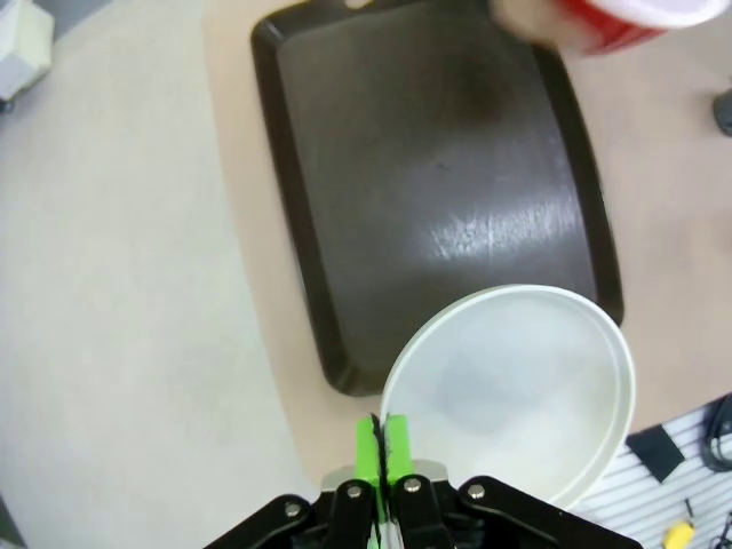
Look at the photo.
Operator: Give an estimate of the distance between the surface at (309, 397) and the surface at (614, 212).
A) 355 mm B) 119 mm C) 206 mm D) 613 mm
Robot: A
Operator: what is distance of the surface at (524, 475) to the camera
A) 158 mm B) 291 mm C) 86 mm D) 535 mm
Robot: A
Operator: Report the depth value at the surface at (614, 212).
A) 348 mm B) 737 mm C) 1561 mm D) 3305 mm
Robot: A
